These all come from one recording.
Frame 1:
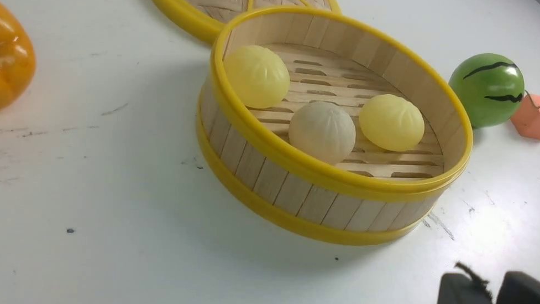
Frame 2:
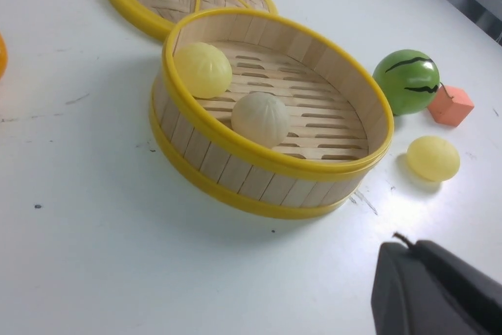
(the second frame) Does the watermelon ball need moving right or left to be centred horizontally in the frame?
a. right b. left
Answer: b
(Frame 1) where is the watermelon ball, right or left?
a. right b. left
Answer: a
